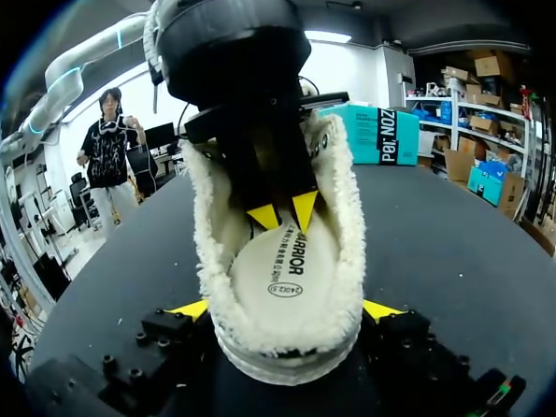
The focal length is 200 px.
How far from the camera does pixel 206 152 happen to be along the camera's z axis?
12.9 cm

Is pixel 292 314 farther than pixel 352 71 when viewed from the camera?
No

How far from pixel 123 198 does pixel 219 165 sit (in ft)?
6.186

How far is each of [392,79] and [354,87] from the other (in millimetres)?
877

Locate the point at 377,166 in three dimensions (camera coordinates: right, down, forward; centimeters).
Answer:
(24.2, -10.6, 42.9)

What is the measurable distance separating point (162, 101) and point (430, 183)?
3.656 meters

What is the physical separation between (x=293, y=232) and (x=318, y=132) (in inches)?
3.04

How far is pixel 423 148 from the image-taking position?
1.552 metres

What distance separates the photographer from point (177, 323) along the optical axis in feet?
0.205

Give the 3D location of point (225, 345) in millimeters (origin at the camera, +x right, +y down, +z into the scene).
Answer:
(-21, 52, 61)

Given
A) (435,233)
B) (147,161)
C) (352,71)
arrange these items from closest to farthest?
(435,233) < (147,161) < (352,71)

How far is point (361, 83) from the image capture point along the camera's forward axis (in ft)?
9.478

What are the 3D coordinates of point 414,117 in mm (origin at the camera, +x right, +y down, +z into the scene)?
(355, -253, 388)

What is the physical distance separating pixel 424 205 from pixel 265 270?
9.90 inches

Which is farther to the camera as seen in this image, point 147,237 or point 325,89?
point 325,89

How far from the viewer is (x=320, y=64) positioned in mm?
2755

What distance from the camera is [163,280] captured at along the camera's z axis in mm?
137

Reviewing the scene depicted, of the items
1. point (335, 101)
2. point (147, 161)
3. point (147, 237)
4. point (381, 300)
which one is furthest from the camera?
point (147, 161)

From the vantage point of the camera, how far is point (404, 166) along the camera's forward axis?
17.23 inches

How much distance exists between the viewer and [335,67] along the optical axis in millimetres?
2779

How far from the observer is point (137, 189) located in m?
1.967

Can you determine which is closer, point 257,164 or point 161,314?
point 161,314

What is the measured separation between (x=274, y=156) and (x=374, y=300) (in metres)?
0.124
